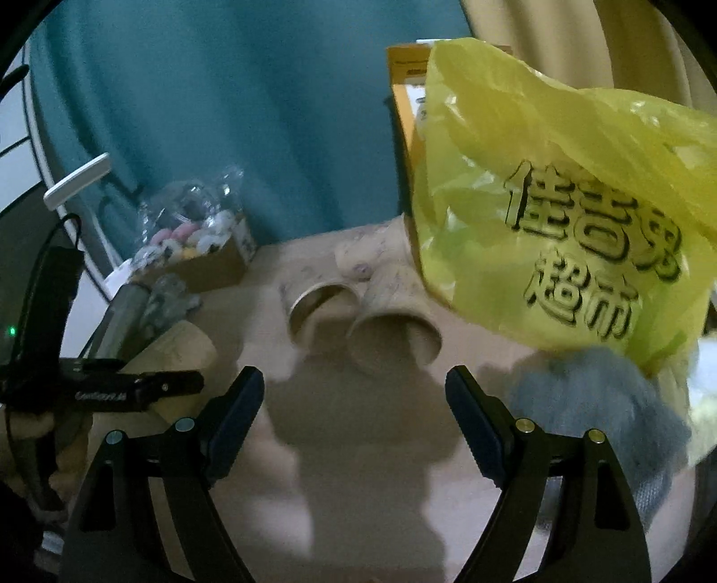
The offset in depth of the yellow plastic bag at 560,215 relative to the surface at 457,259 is -3.0 inches.
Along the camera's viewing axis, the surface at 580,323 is 6.2 inches out.
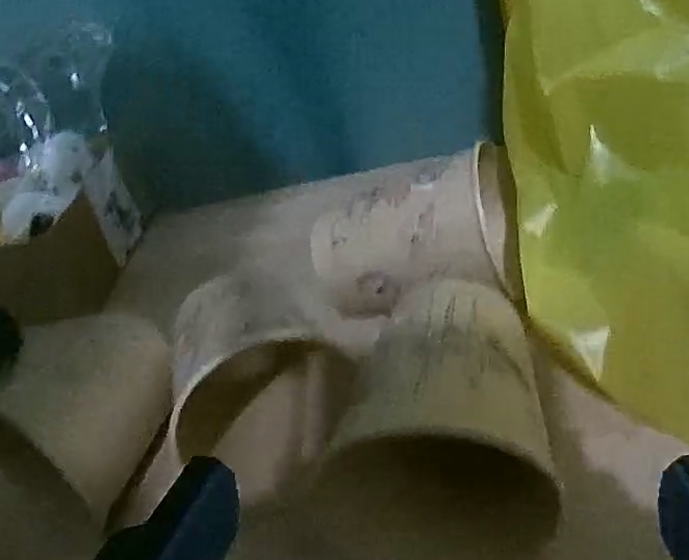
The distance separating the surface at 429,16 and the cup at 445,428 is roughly 10.7 inches.
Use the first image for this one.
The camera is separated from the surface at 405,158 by 13.7 inches.
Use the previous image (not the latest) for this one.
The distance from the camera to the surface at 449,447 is 6.4 inches.
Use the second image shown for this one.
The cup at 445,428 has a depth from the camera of 6.0 inches.
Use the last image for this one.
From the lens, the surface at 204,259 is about 16.0 inches away.
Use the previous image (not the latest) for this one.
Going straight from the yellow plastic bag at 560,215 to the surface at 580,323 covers 3.3 inches.
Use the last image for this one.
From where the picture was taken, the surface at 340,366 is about 9.0 inches away.
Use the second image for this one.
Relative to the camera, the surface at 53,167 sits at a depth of 15.8 inches.
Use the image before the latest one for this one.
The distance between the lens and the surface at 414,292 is 8.2 inches.
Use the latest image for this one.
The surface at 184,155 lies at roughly 18.2 inches from the camera.
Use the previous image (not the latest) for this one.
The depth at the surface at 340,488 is 6.2 inches.
